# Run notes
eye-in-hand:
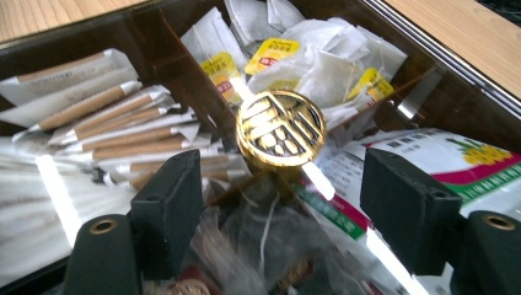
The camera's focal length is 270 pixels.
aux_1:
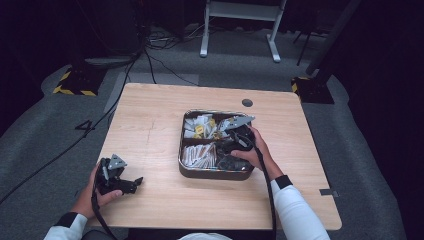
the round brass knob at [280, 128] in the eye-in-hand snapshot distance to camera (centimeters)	9.6
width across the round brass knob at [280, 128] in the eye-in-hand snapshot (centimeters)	3.3
